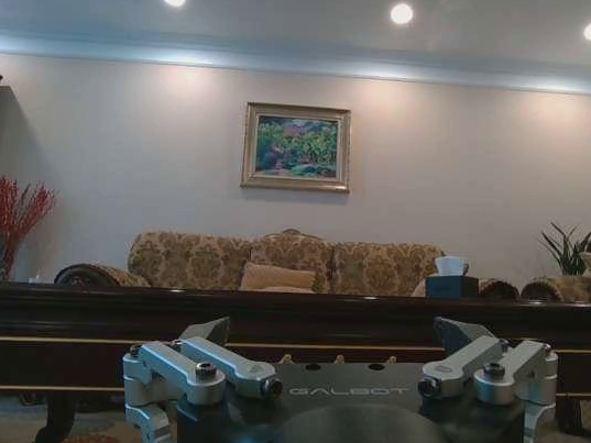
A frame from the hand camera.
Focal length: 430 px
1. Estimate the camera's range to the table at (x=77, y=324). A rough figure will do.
About 86 centimetres
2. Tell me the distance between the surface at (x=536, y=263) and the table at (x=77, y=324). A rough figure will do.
About 324 centimetres
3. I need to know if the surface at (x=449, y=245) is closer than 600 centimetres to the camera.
Yes
